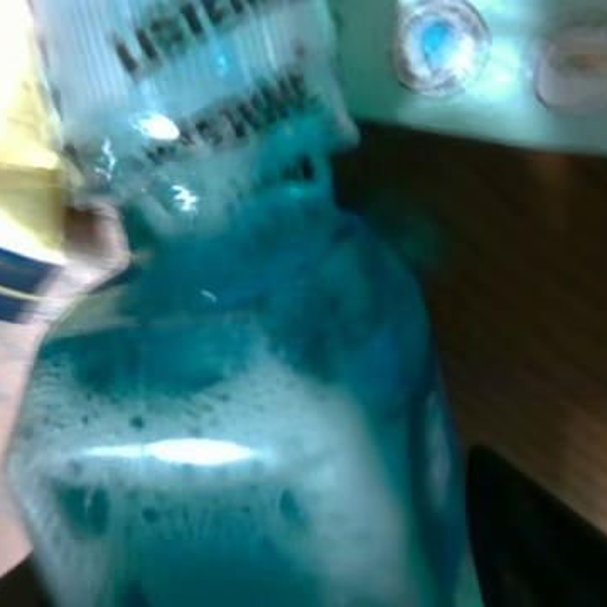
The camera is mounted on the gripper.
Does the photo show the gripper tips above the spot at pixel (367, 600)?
yes

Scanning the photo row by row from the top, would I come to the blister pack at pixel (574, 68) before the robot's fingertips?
yes

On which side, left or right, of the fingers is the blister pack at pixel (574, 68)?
right

